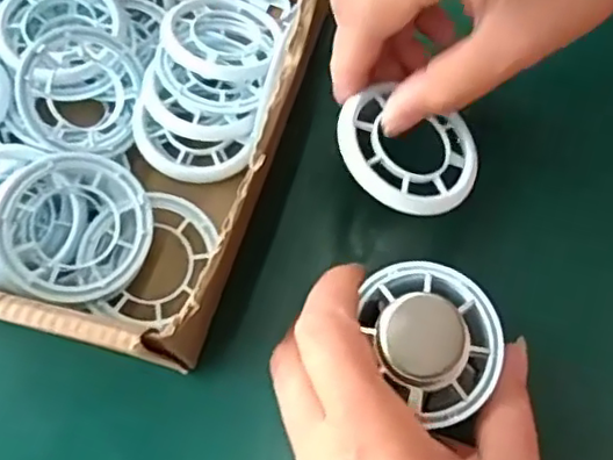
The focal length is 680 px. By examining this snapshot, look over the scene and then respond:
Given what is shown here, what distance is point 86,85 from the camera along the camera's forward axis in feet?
1.02

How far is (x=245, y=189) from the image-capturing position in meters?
0.25

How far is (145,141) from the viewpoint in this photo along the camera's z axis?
0.30m

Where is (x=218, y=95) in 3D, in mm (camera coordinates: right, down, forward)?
(-38, -60, 302)

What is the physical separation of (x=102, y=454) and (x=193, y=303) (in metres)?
0.09

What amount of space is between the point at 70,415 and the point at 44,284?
58mm

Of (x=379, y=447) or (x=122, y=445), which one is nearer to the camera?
(x=379, y=447)

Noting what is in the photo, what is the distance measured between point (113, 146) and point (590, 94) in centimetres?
22.6

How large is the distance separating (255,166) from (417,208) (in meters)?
0.06

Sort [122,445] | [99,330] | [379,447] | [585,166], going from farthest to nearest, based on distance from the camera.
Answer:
[585,166] → [122,445] → [99,330] → [379,447]

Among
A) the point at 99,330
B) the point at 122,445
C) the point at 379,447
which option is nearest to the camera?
the point at 379,447

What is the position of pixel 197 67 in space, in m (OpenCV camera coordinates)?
(-0.048, -0.073, 0.300)

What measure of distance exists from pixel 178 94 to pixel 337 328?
0.440 ft

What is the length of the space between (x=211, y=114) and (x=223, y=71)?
0.79 inches

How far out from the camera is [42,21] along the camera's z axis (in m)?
0.32

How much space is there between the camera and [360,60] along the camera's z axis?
245 mm

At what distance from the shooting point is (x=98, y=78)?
31.2cm

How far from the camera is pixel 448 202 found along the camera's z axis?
25.4 cm

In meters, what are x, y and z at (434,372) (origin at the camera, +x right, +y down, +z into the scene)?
(0.043, 0.046, 0.234)

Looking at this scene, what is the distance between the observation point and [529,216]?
1.159 ft

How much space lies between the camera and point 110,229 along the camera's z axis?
0.29m

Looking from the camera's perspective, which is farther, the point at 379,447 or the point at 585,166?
the point at 585,166

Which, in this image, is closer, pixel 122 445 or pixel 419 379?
pixel 419 379
